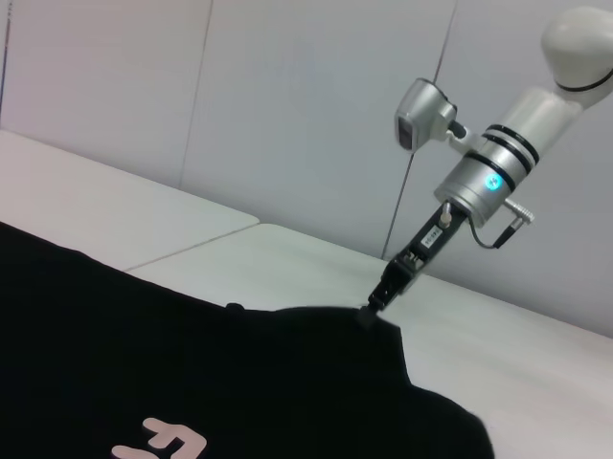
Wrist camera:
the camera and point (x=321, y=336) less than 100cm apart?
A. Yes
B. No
A. Yes

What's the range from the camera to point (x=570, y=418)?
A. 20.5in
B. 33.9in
A. 20.5in

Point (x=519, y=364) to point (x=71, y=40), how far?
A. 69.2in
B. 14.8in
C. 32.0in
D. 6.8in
C. 32.0in

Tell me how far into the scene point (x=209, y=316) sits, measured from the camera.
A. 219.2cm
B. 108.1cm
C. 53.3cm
C. 53.3cm

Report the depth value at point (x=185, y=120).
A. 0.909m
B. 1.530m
A. 0.909m

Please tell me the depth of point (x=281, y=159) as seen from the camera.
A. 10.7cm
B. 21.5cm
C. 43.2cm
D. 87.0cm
D. 87.0cm

